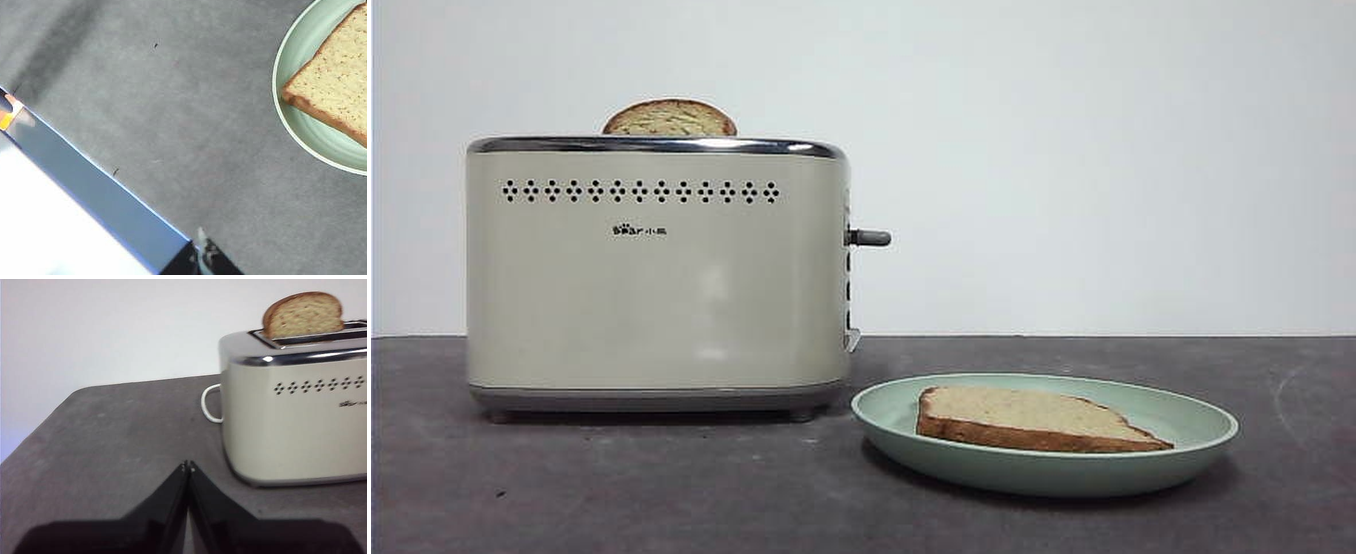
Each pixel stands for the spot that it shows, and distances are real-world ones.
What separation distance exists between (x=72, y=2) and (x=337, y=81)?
39.1 cm

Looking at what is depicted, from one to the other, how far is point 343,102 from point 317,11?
0.327ft

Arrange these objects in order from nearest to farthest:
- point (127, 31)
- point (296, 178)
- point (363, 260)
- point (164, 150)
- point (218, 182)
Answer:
point (363, 260) → point (296, 178) → point (218, 182) → point (164, 150) → point (127, 31)

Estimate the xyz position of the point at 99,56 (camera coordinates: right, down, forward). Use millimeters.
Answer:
(-102, -99, 528)

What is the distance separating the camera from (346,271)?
0.314 metres

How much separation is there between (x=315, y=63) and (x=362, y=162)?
0.312 feet

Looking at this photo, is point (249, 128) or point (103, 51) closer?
point (249, 128)

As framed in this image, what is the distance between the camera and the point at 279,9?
440mm

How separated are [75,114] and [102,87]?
0.148 feet

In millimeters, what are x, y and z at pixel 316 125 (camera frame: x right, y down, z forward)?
(117, -11, 365)

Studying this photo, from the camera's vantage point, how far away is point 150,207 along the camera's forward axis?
1.355 feet

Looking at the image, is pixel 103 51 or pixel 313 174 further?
pixel 103 51

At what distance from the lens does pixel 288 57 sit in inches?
15.26

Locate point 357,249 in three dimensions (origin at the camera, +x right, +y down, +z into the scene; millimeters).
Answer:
(136, 88, 317)

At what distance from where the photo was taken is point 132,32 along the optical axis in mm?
519

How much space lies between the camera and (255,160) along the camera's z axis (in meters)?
0.385

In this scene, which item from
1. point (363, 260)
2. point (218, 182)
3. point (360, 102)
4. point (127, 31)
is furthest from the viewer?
point (127, 31)

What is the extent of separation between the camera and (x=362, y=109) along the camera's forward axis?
33.4cm

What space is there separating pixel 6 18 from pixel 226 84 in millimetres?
388

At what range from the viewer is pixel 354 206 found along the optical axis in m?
0.331

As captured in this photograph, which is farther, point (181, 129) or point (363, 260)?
point (181, 129)

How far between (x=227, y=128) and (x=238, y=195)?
0.231 ft

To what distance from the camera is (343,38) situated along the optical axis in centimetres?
36.5
